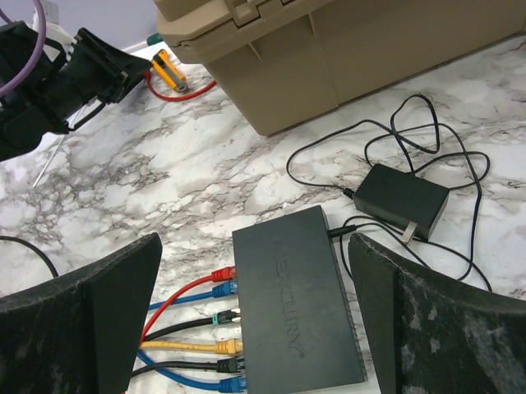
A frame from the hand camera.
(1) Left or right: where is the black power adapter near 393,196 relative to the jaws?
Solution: right
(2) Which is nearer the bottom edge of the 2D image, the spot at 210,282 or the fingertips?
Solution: the spot at 210,282
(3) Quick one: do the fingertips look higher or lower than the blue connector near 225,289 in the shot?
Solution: higher
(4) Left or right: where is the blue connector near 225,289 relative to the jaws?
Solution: left
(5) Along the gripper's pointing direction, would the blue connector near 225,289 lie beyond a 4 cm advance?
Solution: yes
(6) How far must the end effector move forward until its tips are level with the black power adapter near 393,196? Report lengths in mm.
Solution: 108 mm
